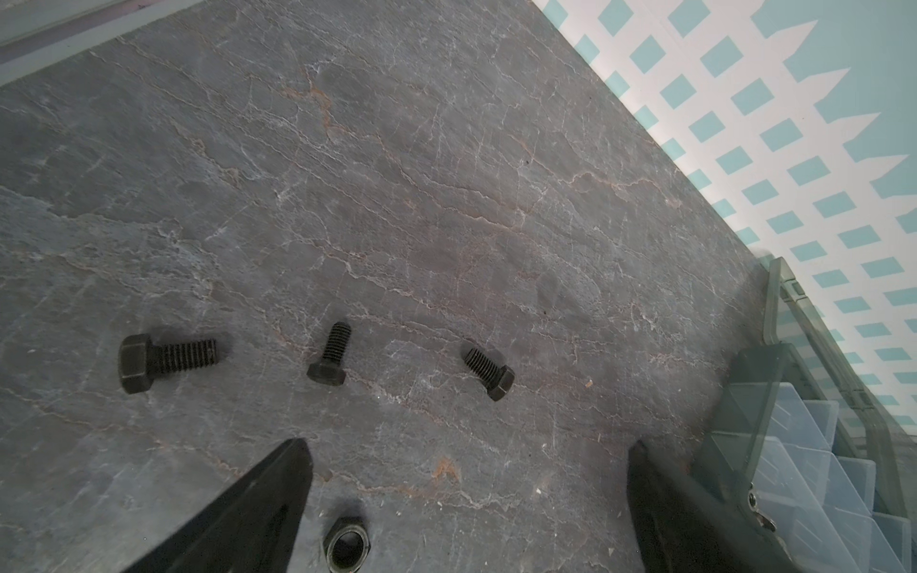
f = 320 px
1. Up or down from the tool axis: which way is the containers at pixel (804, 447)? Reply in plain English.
Move down.
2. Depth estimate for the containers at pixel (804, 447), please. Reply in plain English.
Roughly 31.5 cm from the viewpoint.
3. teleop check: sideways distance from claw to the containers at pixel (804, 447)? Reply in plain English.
It's 33.7 cm to the right.
